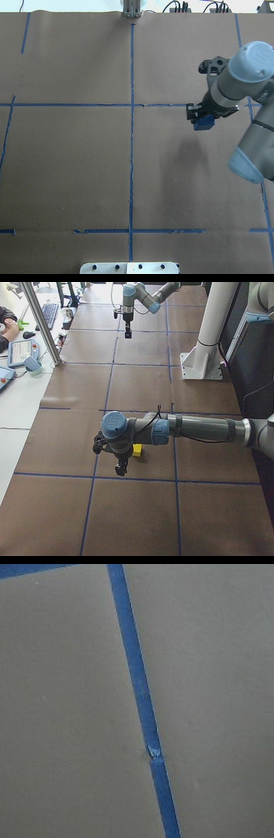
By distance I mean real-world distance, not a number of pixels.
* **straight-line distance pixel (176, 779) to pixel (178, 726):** 35 mm
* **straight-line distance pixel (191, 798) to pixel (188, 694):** 70 mm
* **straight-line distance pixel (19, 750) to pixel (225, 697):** 137 mm
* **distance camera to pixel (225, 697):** 325 mm
